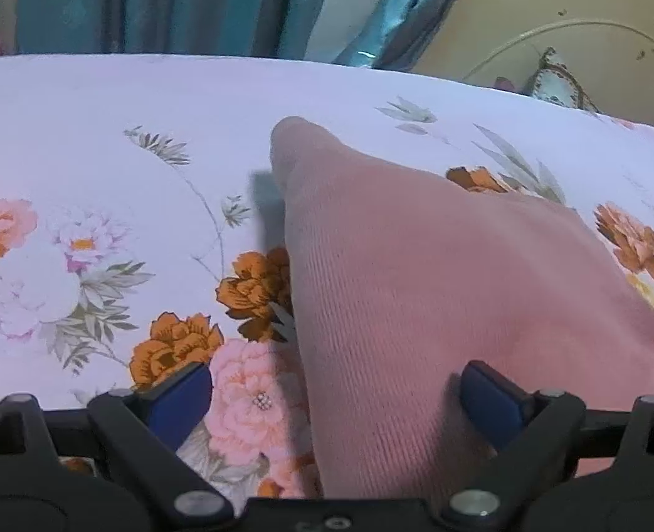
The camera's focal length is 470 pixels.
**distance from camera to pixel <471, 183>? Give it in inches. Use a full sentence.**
The depth of pixel <471, 183> is 14.5 in.

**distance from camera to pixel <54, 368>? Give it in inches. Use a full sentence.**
The depth of pixel <54, 368> is 6.7 in.

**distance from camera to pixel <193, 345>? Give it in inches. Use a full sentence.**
The depth of pixel <193, 345> is 7.8 in.

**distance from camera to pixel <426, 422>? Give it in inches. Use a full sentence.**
The depth of pixel <426, 422> is 5.3 in.

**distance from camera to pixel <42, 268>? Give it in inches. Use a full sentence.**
The depth of pixel <42, 268> is 8.1 in.

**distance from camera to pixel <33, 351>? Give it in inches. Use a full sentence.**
The depth of pixel <33, 351> is 6.8 in.

